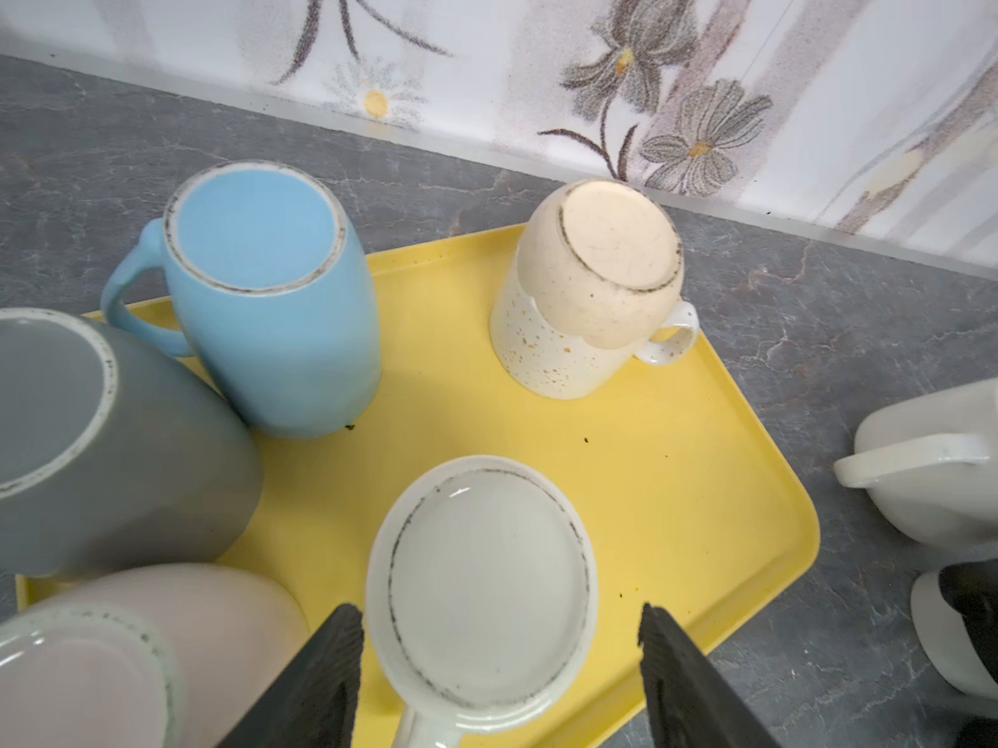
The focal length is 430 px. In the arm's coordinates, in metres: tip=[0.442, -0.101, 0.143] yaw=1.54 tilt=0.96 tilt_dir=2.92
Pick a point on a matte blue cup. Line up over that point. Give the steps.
Matte blue cup: at (253, 244)
Spot straight below the gripper: (460, 624)
Error right in the image ≈ -0.080 m
Error up in the image ≈ 0.109 m
Image right, in the arm's axes = (cos(yaw), sin(yaw)) = (cos(1.54), sin(1.54)) = (0.031, 1.000)
Image up, in the arm's axes = (-sin(yaw), cos(yaw)) = (-1.000, 0.031)
Move = error right × image right + error up × image up = -0.080 × (0.031, 1.000) + 0.109 × (-1.000, 0.031) = (-0.111, -0.077) m
Target = tip + move = (0.442, -0.101) + (-0.111, -0.077) = (0.331, -0.178) m
Distance to move = √((-0.111)² + (-0.077)²) = 0.135 m
Already lined up (within 0.02 m)? 0.135 ≥ 0.02, so no
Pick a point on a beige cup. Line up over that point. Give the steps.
Beige cup: at (590, 297)
Spot straight below the gripper: (460, 624)
Error right in the image ≈ 0.054 m
Error up in the image ≈ 0.124 m
Image right, in the arm's axes = (cos(yaw), sin(yaw)) = (cos(1.54), sin(1.54)) = (0.031, 1.000)
Image up, in the arm's axes = (-sin(yaw), cos(yaw)) = (-1.000, 0.031)
Move = error right × image right + error up × image up = 0.054 × (0.031, 1.000) + 0.124 × (-1.000, 0.031) = (-0.122, 0.058) m
Target = tip + move = (0.442, -0.101) + (-0.122, 0.058) = (0.320, -0.043) m
Distance to move = √((-0.122)² + 0.058²) = 0.135 m
Already lined up (within 0.02 m)? 0.135 ≥ 0.02, so no
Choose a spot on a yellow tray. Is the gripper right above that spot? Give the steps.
Yellow tray: at (667, 466)
Spot straight below the gripper: (460, 624)
Error right in the image ≈ 0.145 m
Error up in the image ≈ 0.080 m
Image right, in the arm's axes = (cos(yaw), sin(yaw)) = (cos(1.54), sin(1.54)) = (0.031, 1.000)
Image up, in the arm's axes = (-sin(yaw), cos(yaw)) = (-1.000, 0.031)
Move = error right × image right + error up × image up = 0.145 × (0.031, 1.000) + 0.080 × (-1.000, 0.031) = (-0.076, 0.147) m
Target = tip + move = (0.442, -0.101) + (-0.076, 0.147) = (0.366, 0.046) m
Distance to move = √((-0.076)² + 0.147²) = 0.165 m
Lined up (within 0.02 m)? 0.165 ≥ 0.02, so no
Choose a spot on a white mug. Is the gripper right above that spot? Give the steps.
White mug: at (975, 463)
Spot straight below the gripper: (460, 624)
Error right in the image ≈ 0.291 m
Error up in the image ≈ 0.070 m
Image right, in the arm's axes = (cos(yaw), sin(yaw)) = (cos(1.54), sin(1.54)) = (0.031, 1.000)
Image up, in the arm's axes = (-sin(yaw), cos(yaw)) = (-1.000, 0.031)
Move = error right × image right + error up × image up = 0.291 × (0.031, 1.000) + 0.070 × (-1.000, 0.031) = (-0.061, 0.293) m
Target = tip + move = (0.442, -0.101) + (-0.061, 0.293) = (0.381, 0.192) m
Distance to move = √((-0.061)² + 0.293²) = 0.299 m
Lined up (within 0.02 m)? 0.299 ≥ 0.02, so no
